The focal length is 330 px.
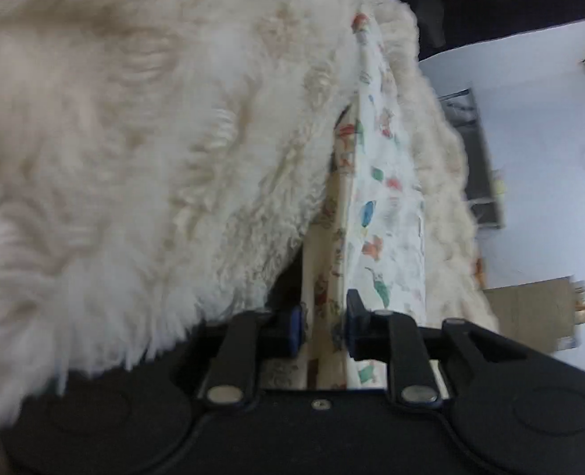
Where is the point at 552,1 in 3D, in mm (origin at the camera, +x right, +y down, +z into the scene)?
(1758, -1636, 1295)

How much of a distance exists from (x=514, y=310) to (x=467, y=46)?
6.267 ft

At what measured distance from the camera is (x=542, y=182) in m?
1.850

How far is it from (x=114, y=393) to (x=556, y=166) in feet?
8.776

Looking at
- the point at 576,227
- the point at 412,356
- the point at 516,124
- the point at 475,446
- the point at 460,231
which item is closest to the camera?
the point at 475,446

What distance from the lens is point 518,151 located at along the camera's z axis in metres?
2.027

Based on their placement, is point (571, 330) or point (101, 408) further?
point (571, 330)

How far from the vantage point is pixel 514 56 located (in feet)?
6.337

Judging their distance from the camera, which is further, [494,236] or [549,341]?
[494,236]

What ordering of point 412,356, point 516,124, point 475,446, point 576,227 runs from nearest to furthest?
point 475,446
point 412,356
point 576,227
point 516,124

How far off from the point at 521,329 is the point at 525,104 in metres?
1.907

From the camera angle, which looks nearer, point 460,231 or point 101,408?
point 101,408

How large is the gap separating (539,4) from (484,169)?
1.346 meters

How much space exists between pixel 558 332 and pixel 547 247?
744 mm

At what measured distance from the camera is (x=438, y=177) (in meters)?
1.027

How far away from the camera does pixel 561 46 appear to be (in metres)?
1.679

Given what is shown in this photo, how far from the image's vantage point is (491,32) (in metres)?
1.721

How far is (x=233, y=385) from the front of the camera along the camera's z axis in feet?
0.208

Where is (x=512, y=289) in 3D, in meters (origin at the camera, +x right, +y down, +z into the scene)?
(1.131, 0.284, 1.432)

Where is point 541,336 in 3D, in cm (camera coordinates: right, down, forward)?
(122.3, 51.5, 125.6)

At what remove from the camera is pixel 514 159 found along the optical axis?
6.636 feet

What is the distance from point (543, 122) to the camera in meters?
1.955

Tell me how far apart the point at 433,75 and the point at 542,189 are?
124.5 cm
